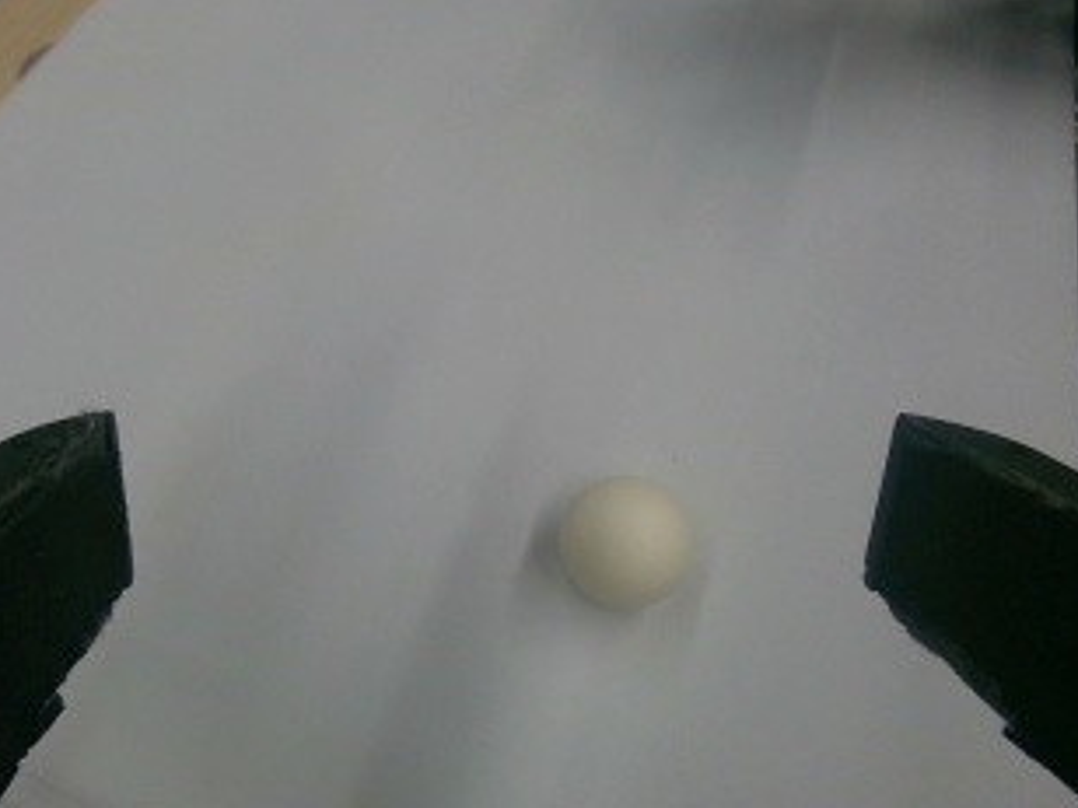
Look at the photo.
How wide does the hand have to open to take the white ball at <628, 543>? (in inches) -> 1.5 inches
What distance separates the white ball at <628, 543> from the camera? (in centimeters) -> 22.3 centimeters
